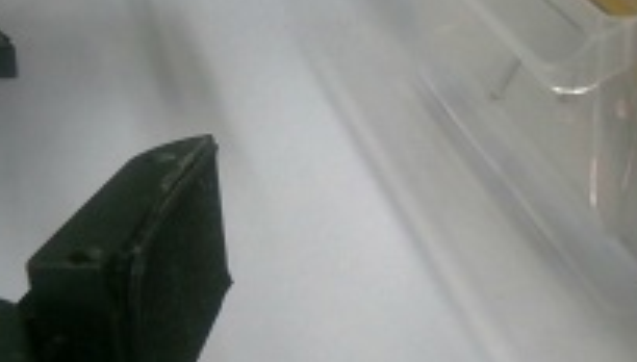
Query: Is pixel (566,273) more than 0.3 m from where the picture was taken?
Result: no
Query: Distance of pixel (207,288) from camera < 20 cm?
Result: yes
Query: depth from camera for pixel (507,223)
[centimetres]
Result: Its depth is about 22.2 cm.
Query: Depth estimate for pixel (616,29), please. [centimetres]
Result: Estimated at 12.0 cm.
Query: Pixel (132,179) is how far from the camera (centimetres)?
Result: It's about 9.1 cm away.
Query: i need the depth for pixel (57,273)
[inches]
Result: 2.8 in from the camera.
